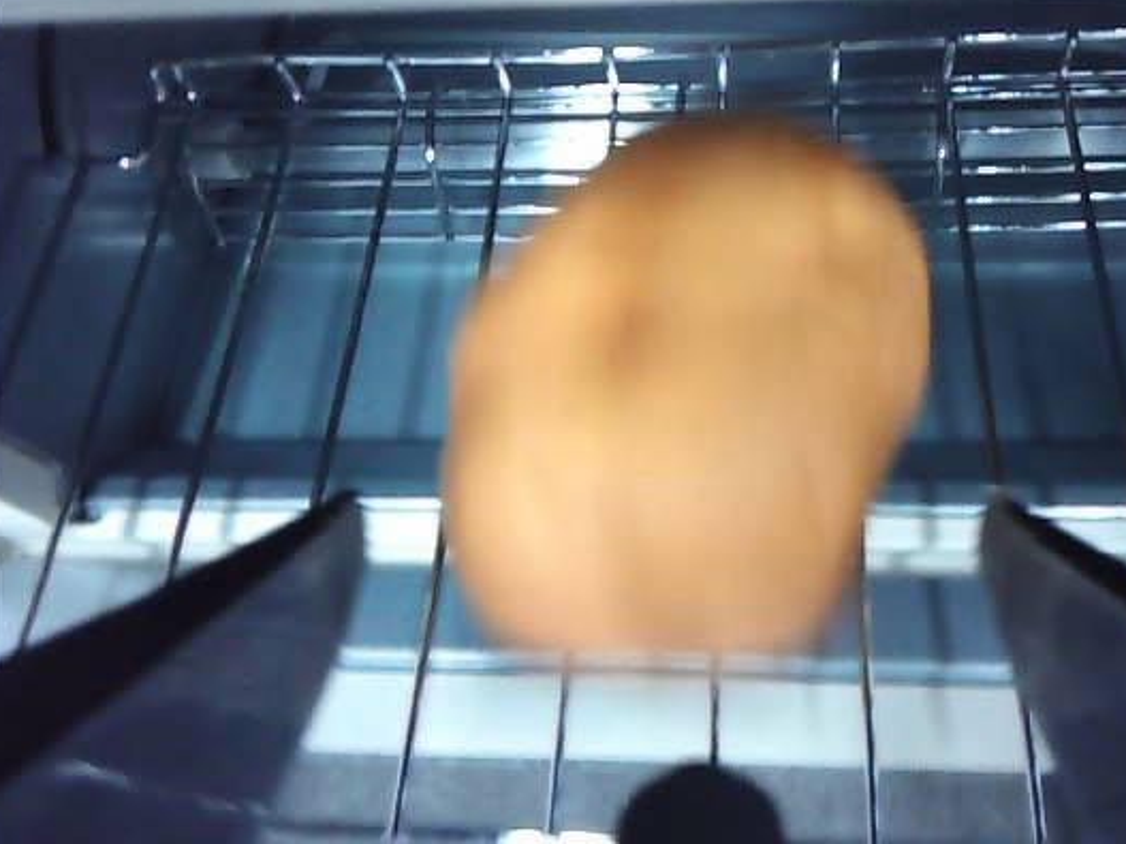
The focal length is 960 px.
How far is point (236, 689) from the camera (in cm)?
8.8
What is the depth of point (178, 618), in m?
0.090
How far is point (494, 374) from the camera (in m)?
0.121
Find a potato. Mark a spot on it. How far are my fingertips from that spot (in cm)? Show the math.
Where the fingertips would meet: at (695, 559), depth ≈ 12.3 cm
Potato: at (693, 368), depth ≈ 11.4 cm
Forward = object depth - fingertip depth = 11.4 - 12.3 = -0.9 cm
Right of the fingertips ≈ 0.0 cm
Down from the fingertips ≈ -2.5 cm
Straight-line distance = √(forward² + right² + down²) = √((-0.9)² + 0.0² + (-2.5)²) = 2.7 cm
